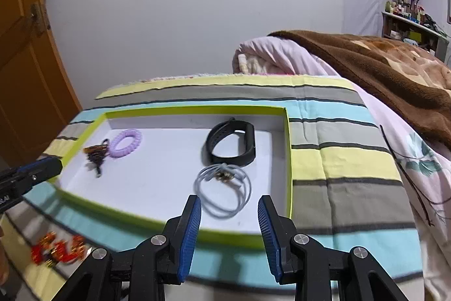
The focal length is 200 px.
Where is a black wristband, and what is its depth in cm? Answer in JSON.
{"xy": [226, 128], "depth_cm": 23.4}
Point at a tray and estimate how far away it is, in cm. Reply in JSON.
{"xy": [144, 187], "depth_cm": 19.9}
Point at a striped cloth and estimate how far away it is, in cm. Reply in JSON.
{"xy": [350, 197], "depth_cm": 15.7}
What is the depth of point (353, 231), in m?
0.135
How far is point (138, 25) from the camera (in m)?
0.949
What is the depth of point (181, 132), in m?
0.259
